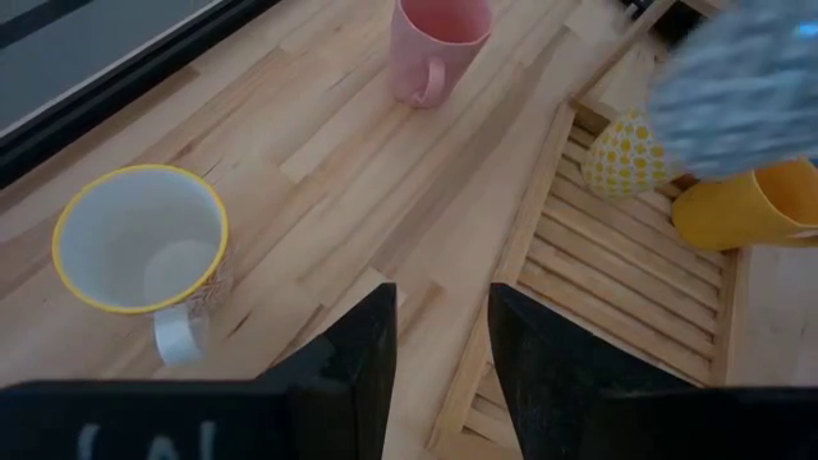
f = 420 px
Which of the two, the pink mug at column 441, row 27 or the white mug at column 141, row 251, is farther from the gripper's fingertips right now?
pink mug
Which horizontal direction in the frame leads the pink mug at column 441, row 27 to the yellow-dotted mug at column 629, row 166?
right
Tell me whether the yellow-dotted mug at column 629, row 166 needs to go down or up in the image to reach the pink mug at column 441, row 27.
up
